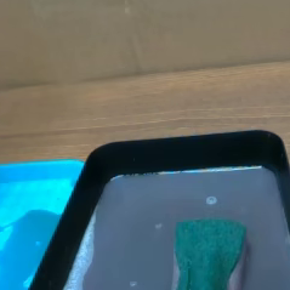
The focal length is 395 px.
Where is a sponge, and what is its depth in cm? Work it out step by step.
Position in the image: (207, 250)
Edges: (176, 262), (232, 269)
Size in pixels = √((232 − 176)² + (269 − 262)²) = 56 px
Physical size ≈ 3.9 cm
Depth = focal length × physical size / size in pixels = 395 × 3.9 / 56 = 27.5 cm
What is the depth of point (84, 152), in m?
0.471
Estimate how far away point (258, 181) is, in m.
0.364
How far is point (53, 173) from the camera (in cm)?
42.7
